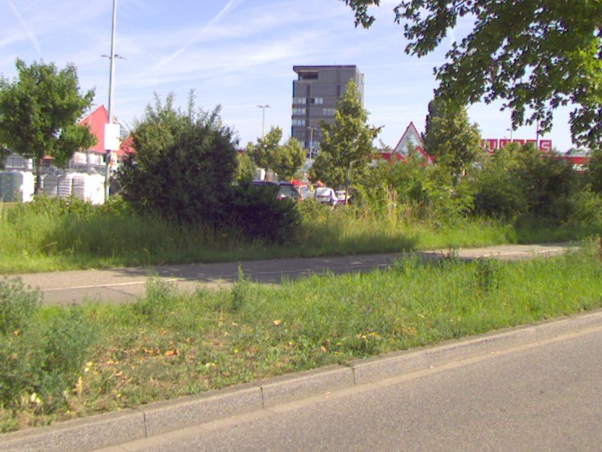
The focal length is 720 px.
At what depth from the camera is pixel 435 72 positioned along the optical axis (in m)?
16.3

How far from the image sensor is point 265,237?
17524 mm

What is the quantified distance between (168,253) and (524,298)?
24.6ft

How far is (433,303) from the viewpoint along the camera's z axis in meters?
8.78

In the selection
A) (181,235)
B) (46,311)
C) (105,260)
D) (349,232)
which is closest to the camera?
(46,311)

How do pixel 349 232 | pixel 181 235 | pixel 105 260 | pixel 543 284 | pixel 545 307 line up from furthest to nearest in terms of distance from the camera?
pixel 349 232, pixel 181 235, pixel 105 260, pixel 543 284, pixel 545 307

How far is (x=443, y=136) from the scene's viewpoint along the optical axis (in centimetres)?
3673

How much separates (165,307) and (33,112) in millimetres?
28795

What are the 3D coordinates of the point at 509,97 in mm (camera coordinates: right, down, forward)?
(4419, -2654, 15622)

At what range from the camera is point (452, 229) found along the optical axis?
2192 cm

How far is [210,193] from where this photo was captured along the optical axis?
55.1ft

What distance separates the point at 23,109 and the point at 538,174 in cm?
2380

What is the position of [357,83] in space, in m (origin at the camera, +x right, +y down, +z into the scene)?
(2.40, -6.00, 31.52)

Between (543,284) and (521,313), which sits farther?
(543,284)

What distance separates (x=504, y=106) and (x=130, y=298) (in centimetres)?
987

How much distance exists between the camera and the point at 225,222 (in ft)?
60.1

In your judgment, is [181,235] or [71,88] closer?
[181,235]

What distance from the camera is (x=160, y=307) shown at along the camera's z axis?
318 inches

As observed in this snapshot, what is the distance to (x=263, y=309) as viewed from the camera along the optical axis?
26.4 feet

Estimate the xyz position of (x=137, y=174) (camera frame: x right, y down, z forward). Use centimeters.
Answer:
(-390, -116, 1672)

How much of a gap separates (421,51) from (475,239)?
7366 mm

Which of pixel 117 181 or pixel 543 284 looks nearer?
pixel 543 284

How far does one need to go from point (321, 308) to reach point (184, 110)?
1128 centimetres
